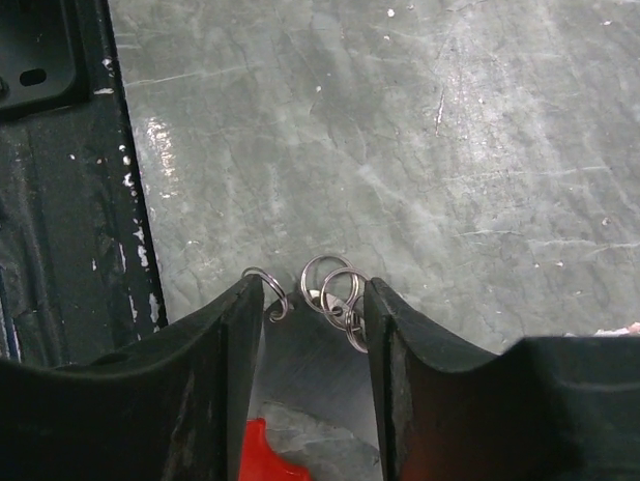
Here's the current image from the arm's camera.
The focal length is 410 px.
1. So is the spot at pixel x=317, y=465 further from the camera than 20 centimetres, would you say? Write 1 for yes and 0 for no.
0
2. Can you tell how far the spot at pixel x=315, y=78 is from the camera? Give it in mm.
169 millimetres
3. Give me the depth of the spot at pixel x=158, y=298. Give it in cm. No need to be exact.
17 centimetres
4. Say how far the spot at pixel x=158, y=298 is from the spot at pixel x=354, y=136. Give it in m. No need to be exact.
0.10 metres
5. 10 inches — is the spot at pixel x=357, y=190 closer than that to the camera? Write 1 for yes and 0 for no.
1
